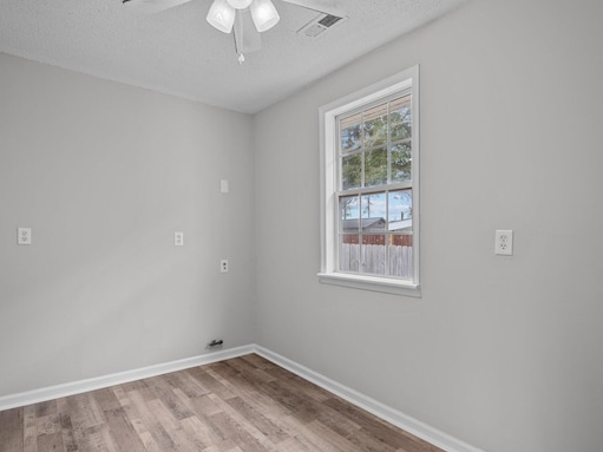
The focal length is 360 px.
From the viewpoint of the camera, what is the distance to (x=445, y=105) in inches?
83.0

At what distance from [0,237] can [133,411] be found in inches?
59.7

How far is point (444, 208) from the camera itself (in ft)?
6.95

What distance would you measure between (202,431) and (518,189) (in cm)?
226

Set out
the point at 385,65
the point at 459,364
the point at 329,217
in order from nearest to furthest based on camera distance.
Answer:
the point at 459,364 → the point at 385,65 → the point at 329,217

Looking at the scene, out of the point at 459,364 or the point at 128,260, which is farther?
the point at 128,260

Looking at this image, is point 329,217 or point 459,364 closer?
point 459,364

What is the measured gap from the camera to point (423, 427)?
216cm

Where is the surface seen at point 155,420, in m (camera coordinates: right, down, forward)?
(-0.96, 1.28, 2.36)

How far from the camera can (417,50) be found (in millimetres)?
2258

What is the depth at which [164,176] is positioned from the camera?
3.25 metres

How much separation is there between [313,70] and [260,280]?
205 centimetres

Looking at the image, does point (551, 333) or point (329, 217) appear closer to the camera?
point (551, 333)

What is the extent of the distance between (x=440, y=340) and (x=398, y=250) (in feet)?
2.11

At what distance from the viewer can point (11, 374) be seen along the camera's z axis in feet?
8.29

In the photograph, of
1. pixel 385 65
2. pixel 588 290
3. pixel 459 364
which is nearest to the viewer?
pixel 588 290

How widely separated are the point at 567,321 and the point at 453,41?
1.56m

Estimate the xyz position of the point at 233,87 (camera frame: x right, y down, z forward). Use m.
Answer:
(-0.59, -1.19, 3.17)

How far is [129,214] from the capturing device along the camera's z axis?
10.1 ft

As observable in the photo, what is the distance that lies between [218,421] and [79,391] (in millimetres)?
1234

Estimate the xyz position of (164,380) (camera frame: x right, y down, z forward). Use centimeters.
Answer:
(-115, 130, 302)

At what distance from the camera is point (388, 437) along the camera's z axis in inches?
84.9

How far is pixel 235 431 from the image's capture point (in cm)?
223
